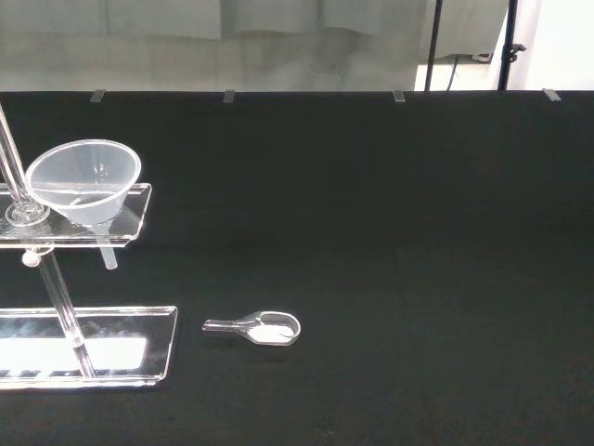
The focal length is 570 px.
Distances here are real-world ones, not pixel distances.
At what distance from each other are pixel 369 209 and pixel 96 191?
40.6 cm

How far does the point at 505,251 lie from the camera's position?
0.733 metres

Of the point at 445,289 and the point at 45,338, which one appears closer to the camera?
the point at 45,338

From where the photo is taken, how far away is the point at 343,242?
73.8 cm

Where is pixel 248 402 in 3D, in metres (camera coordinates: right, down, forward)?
(-0.050, 0.175, 0.556)

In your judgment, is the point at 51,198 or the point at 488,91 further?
the point at 488,91

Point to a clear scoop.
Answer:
(260, 327)

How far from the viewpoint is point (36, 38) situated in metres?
1.317

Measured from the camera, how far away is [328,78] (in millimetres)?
1418

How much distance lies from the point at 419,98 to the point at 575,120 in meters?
0.269

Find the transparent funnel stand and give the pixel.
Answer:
(125,219)

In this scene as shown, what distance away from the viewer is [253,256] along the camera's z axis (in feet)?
2.337

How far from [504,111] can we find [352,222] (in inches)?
16.93

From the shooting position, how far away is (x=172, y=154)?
88.3 centimetres

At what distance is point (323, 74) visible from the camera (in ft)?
4.633

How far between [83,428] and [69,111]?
2.016ft

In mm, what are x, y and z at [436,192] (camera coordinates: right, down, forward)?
(199, -45, 825)

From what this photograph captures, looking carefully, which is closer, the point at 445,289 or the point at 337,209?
the point at 445,289

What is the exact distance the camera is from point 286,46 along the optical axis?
1.358 metres

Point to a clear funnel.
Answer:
[84,179]
